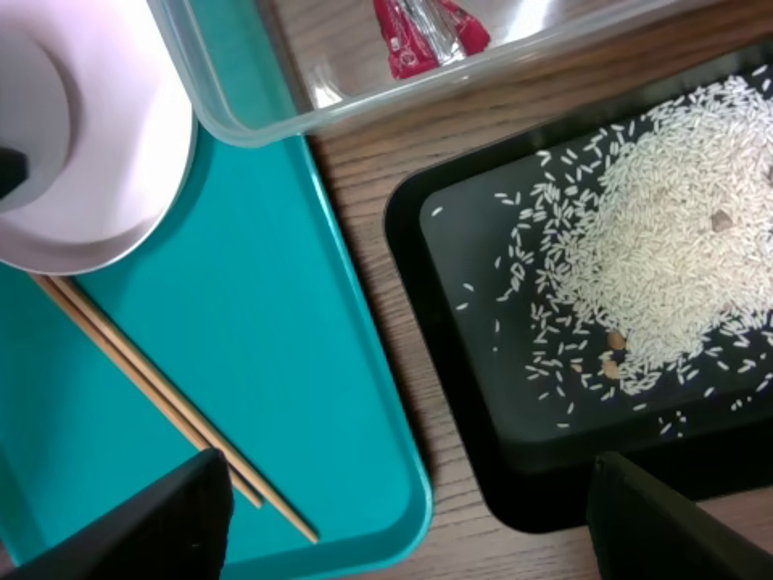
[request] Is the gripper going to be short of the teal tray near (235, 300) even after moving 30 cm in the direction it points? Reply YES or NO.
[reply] NO.
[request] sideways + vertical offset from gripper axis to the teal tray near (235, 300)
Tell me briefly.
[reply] You'd move 10.1 cm to the left and 6.2 cm down.
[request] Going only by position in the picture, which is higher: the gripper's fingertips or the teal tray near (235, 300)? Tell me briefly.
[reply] In the picture, the teal tray near (235, 300) appears higher than the gripper's fingertips.
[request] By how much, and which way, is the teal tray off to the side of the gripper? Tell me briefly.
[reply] Just about 10.1 cm to the left.
